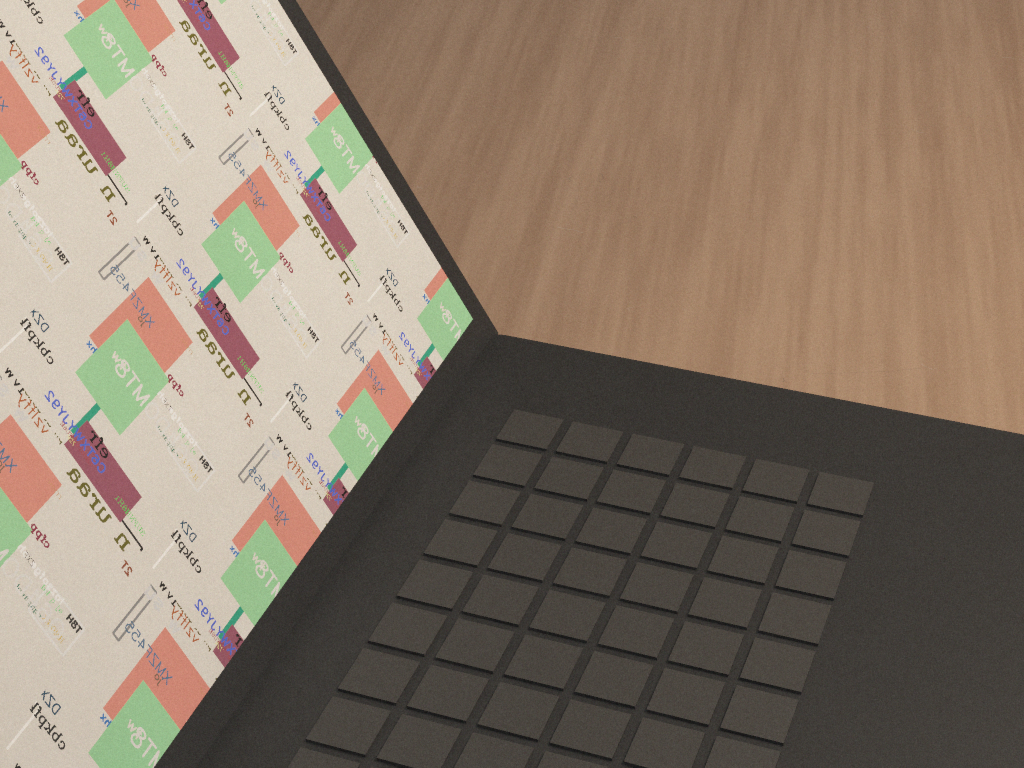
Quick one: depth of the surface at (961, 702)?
48 cm

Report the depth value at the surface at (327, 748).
47 cm

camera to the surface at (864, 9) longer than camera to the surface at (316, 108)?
yes

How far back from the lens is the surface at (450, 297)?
61 cm

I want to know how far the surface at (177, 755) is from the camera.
46 cm

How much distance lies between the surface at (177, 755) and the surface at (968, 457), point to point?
25 cm

